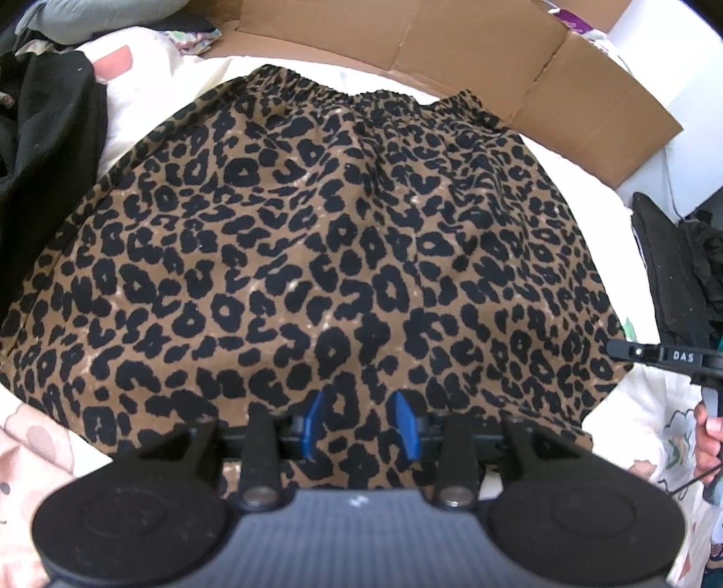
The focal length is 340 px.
Of the spot at pixel column 374, row 291 and the spot at pixel column 405, row 82, the one in front from the camera's view is the spot at pixel column 374, row 291.
The z-distance from the camera to the spot at pixel column 151, row 174 is 8.6 inches.
Taking depth into account, the spot at pixel column 398, row 329 and the spot at pixel column 201, row 333 are 4.9 inches apart.
The estimated depth of the spot at pixel column 201, row 333 from the camera is 7.5 inches.
